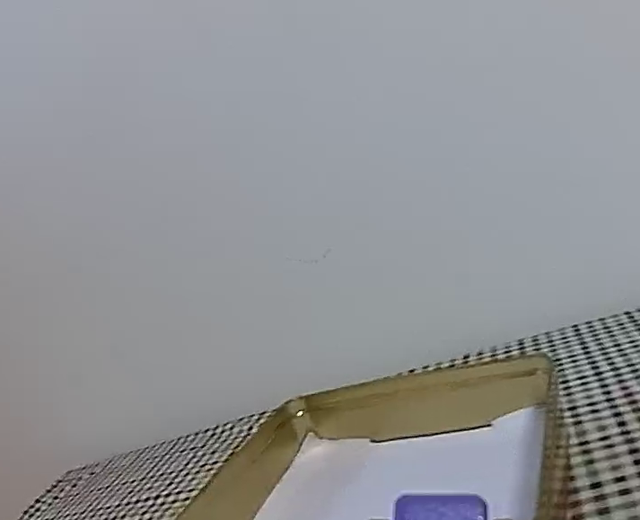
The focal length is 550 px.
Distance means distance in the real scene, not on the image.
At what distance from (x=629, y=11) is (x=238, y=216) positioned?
426 millimetres

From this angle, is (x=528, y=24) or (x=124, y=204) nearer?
(x=528, y=24)

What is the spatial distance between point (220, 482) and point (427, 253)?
0.965 ft

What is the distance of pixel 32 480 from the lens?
679 mm

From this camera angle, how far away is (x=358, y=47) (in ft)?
1.630

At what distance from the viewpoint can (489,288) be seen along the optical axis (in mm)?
509

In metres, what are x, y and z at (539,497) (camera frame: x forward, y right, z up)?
(0.191, 0.086, -0.092)

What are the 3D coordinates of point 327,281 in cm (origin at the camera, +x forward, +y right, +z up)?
(54.2, 0.7, -2.1)

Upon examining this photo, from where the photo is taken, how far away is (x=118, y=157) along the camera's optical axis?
56.7 cm

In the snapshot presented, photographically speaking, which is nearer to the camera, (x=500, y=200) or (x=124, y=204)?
(x=500, y=200)

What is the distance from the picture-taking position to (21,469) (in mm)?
680

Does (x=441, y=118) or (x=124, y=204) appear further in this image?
(x=124, y=204)

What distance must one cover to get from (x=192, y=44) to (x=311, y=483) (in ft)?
1.415

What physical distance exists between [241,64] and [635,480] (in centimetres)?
48.7

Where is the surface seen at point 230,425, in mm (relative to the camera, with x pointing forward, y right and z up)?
(582, -102, -174)

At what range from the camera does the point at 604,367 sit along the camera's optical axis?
1.237 feet

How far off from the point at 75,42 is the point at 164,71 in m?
0.130

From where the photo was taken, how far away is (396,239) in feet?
1.707

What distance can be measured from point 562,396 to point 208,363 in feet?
1.220

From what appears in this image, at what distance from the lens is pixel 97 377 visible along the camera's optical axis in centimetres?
61.9

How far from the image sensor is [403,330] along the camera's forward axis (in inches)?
21.00
